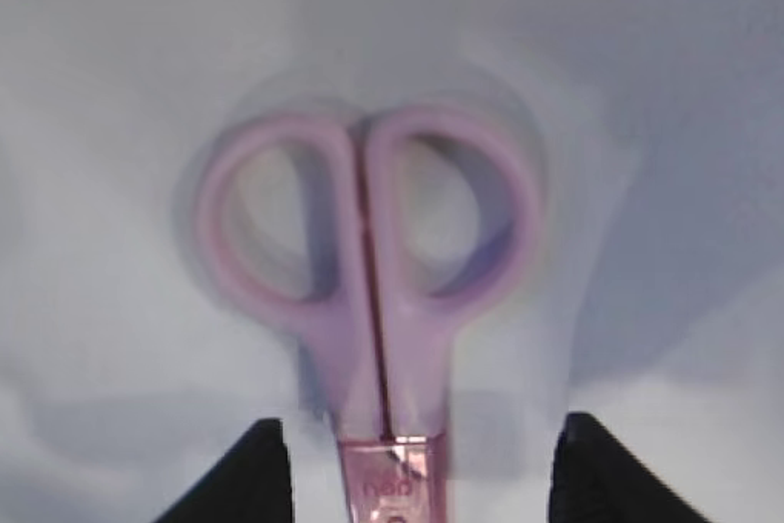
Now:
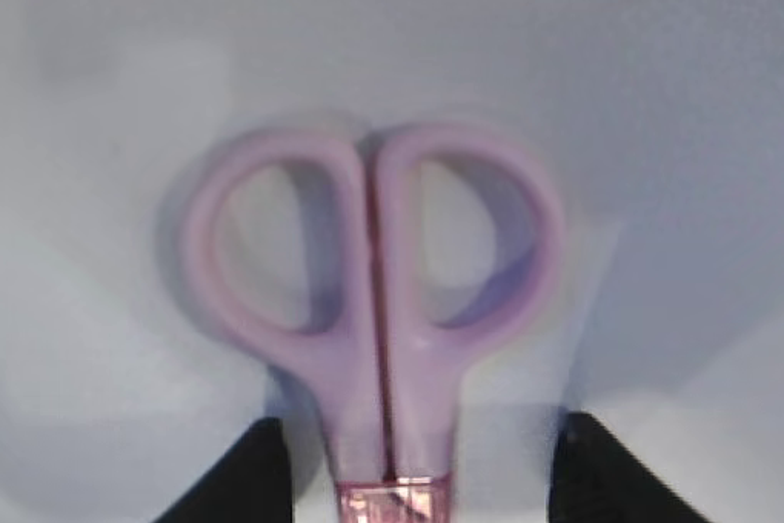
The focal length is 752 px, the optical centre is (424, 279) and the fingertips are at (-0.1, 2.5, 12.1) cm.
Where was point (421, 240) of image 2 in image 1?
[410, 216]
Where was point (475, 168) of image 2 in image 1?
[456, 149]
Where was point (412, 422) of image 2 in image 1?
[405, 383]
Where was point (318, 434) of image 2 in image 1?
[320, 395]
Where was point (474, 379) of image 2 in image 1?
[463, 344]
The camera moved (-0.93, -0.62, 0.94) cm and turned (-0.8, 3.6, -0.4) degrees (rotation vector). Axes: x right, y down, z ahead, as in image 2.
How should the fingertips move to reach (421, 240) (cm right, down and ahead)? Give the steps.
Match in image 1: (410, 216)
Lens distortion: small
Without the rotation = (410, 216) rotated by (0.8, -3.6, 0.4) degrees = (363, 205)
Parallax in x = 363 - 421 = -58 px
Pixels from centre = 363 - 424 = -61 px
Depth = (focal length * move right - pixels from centre * move ahead) / parallax = (752 * (-0.93) - (-61) * 0.94) / (-58) = (-699.36 - (-57.34)) / (-58) = -642.02 / (-58) = 11.1 cm
Right of the camera = (x - centre x) * depth / focal length = (421 - 424) * 11.1 / 752 = 0.0 cm
Down from the camera = (y - centre y) * depth / focal length = (240 - 279) * 11.1 / 752 = -0.6 cm
Offset = (right, down, depth) - fingertips = (0.0, -0.6, 11.1) - (-0.1, 2.5, 12.1) = (0.1, -3.1, -1.0) cm
Between the fingers? no
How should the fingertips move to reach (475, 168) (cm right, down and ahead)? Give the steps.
Match in image 1: (456, 149)
Lens distortion: small
Without the rotation = (456, 149) rotated by (0.8, -3.6, 0.4) degrees = (410, 138)
Parallax in x = 410 - 475 = -65 px
Pixels from centre = 410 - 424 = -14 px
Depth = (focal length * move right - pixels from centre * move ahead) / parallax = (752 * (-0.93) - (-14) * 0.94) / (-65) = (-699.36 - (-13.16)) / (-65) = -686.2 / (-65) = 10.6 cm
Right of the camera = (x - centre x) * depth / focal length = (475 - 424) * 10.6 / 752 = 0.7 cm
Down from the camera = (y - centre y) * depth / focal length = (168 - 279) * 10.6 / 752 = -1.6 cm
Offset = (right, down, depth) - fingertips = (0.7, -1.6, 10.6) - (-0.1, 2.5, 12.1) = (0.8, -4.1, -1.5) cm
Between the fingers? no
